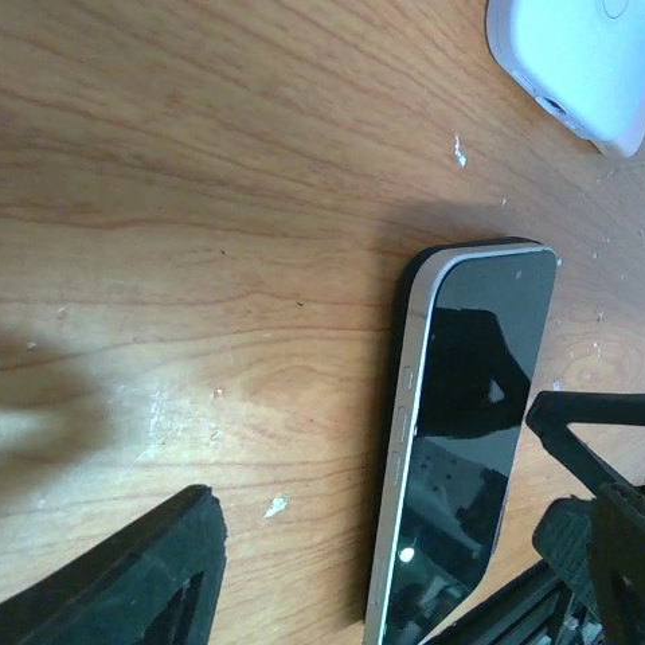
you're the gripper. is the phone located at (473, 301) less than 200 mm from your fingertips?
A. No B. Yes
B
